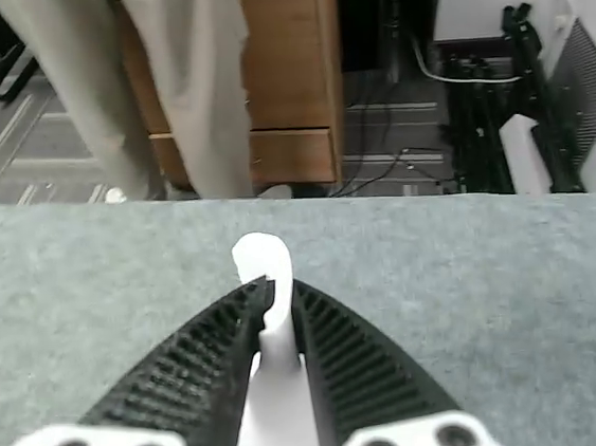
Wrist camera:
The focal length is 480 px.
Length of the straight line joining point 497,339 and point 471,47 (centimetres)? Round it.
119cm
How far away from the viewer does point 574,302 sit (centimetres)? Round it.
34cm
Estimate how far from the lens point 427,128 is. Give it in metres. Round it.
1.31m
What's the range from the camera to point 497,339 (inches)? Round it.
13in
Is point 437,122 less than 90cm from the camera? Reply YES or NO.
NO
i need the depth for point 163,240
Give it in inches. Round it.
17in
